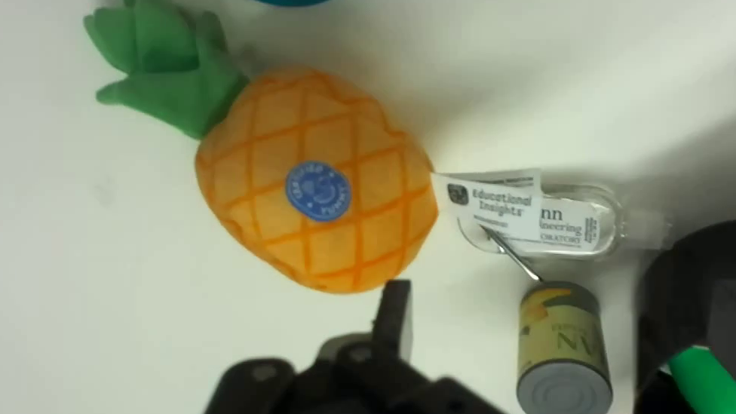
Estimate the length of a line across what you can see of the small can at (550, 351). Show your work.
Actual span: about 4.1 cm
Edge pixels: (518, 352), (605, 350)
Span in pixels = sqrt((605 - 518)^2 + (352 - 350)^2) = 87 px
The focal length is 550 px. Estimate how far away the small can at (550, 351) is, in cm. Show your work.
Depth = focal length * actual span / span in pixels = 550 * 4.1 / 87 = 25.9 cm
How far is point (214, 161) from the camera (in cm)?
21.3
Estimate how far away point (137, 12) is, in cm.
22.3
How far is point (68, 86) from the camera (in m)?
0.281
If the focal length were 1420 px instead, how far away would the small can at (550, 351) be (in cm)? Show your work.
Depth = focal length * actual span / span in pixels = 1420 * 4.1 / 87 = 66.9 cm
